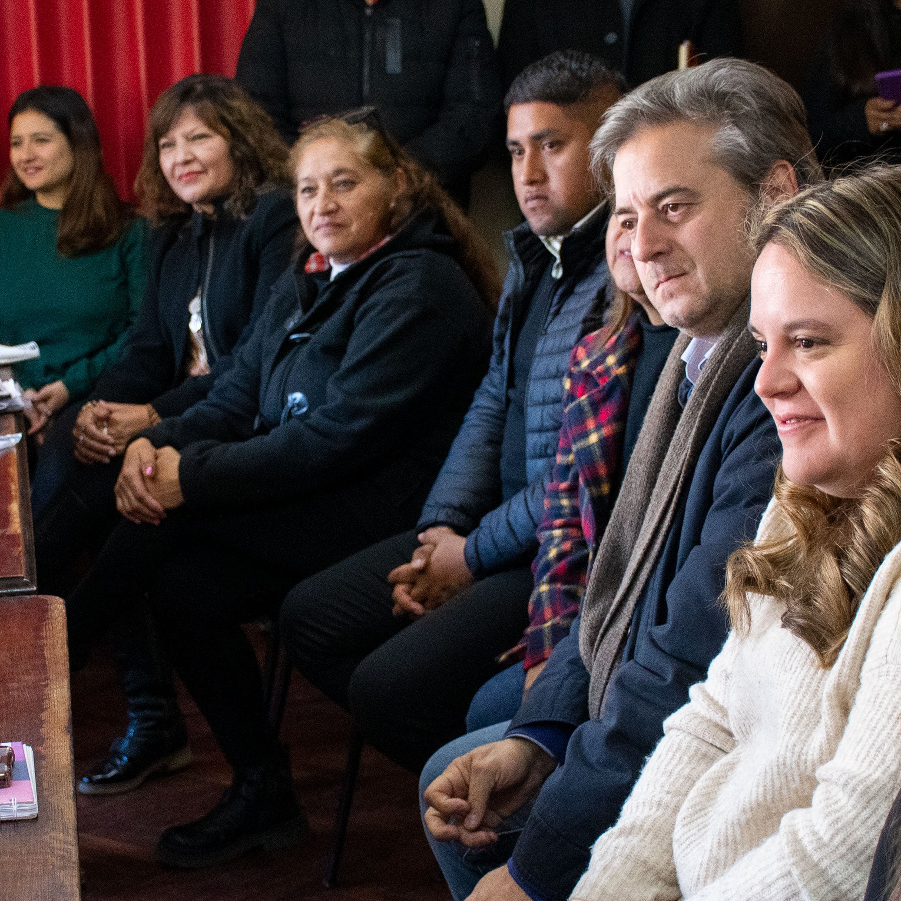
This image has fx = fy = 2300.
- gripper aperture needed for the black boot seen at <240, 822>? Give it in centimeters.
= 9.1
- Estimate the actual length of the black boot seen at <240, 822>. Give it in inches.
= 8.7
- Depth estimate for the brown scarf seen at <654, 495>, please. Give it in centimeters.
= 239.5
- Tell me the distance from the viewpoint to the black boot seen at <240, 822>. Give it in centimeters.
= 336.1
